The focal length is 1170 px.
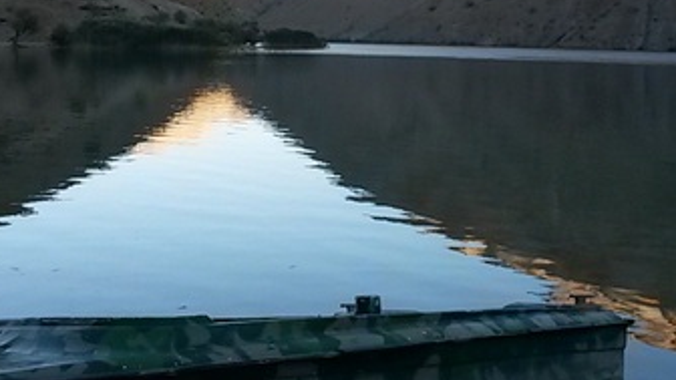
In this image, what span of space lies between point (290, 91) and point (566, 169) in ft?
95.2

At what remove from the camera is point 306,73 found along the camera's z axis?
74165 millimetres

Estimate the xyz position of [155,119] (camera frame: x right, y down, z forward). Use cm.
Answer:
(-594, -232, 3836)

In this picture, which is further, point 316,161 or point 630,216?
point 316,161

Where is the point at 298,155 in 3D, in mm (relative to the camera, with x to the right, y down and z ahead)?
(-989, -879, 29767)

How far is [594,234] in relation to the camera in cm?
1966

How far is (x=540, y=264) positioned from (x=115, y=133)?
19127 mm

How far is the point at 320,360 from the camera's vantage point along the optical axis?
301 inches

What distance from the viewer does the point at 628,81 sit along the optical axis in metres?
68.2

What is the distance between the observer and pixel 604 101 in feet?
167

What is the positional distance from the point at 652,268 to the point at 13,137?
63.9 feet

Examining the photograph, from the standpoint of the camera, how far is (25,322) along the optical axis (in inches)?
340

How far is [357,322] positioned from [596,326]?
6.36ft

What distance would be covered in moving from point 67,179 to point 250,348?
57.8 feet

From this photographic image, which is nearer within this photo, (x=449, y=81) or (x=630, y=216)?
(x=630, y=216)

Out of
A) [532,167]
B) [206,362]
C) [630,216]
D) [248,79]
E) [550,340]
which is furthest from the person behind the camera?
[248,79]

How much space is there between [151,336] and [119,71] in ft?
197

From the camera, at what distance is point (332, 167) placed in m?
27.7

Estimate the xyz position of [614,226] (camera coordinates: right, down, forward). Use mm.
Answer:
(4861, 634, 20426)

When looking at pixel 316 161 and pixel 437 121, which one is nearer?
pixel 316 161

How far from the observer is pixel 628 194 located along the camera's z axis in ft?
79.4

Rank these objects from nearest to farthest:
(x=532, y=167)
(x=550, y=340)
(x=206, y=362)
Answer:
(x=206, y=362), (x=550, y=340), (x=532, y=167)

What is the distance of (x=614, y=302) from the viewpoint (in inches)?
585
